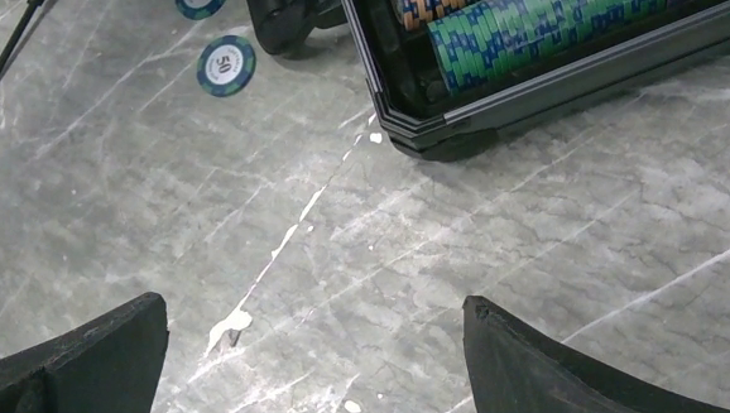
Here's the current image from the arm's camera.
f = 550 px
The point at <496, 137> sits 27 cm from the camera.
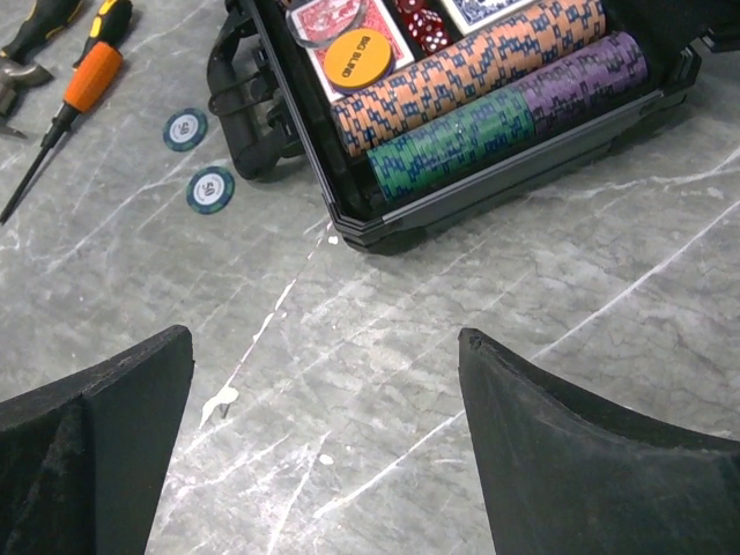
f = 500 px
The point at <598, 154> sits 31 cm from the camera.
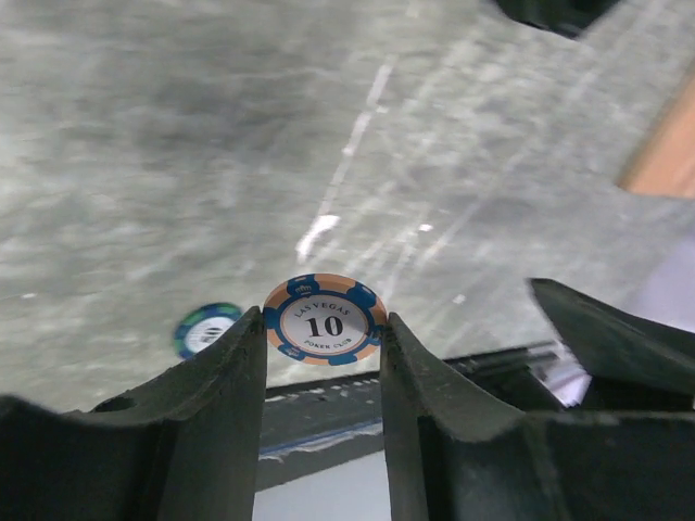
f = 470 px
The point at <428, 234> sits 31 cm from the camera.
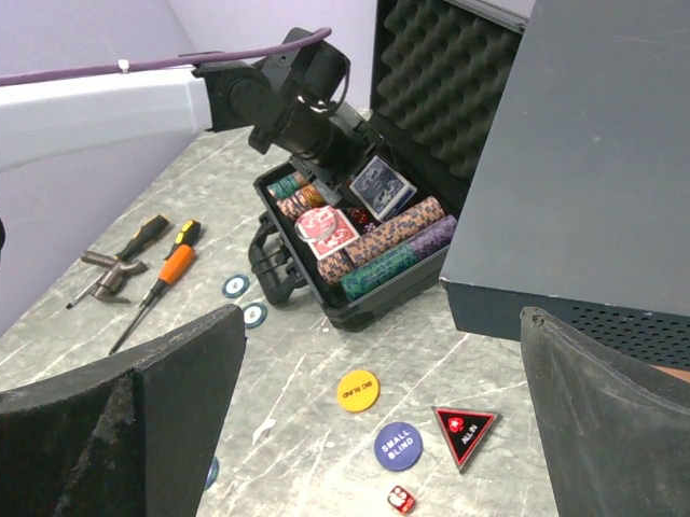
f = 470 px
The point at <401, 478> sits 45 cm from the camera.
